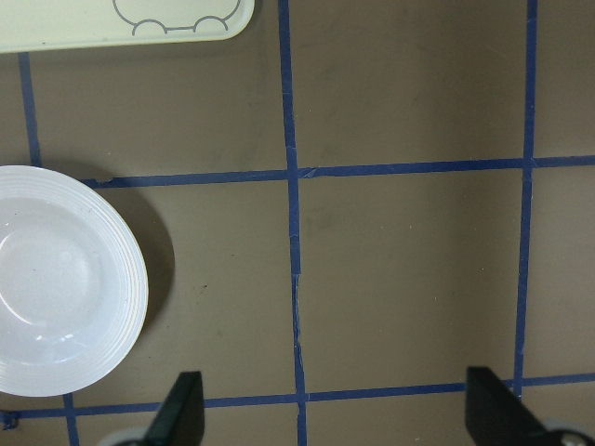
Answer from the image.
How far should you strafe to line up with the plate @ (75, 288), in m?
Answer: 0.235 m left
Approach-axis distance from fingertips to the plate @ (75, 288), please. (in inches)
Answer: about 10.5 in
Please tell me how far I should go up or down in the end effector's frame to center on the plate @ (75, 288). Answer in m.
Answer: 0.037 m down
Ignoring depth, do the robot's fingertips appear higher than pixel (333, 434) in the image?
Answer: yes
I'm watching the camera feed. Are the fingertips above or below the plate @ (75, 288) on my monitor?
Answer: below
